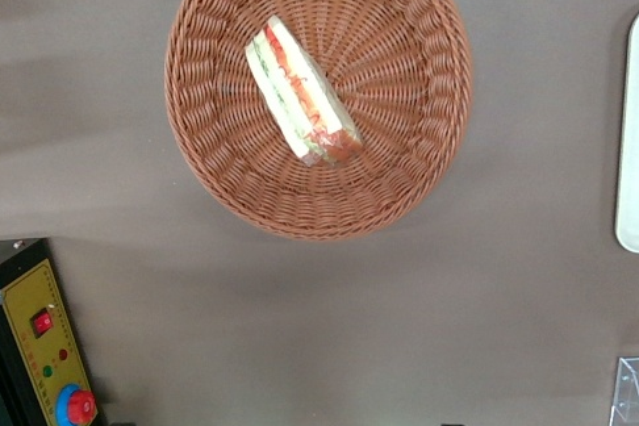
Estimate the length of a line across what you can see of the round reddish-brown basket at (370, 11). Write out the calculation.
Actual size: about 29.0 cm
Edges: (166, 93), (470, 93)
Size in pixels = 470 - 166 = 304 px
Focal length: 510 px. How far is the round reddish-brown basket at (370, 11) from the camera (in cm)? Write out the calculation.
Depth = focal length * actual size / size in pixels = 510 * 29.0 / 304 = 48.7 cm
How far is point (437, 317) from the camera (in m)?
0.636
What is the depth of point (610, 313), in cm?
62.3
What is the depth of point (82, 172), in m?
0.580
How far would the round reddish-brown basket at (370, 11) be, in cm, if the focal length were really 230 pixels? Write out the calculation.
Depth = focal length * actual size / size in pixels = 230 * 29.0 / 304 = 21.9 cm
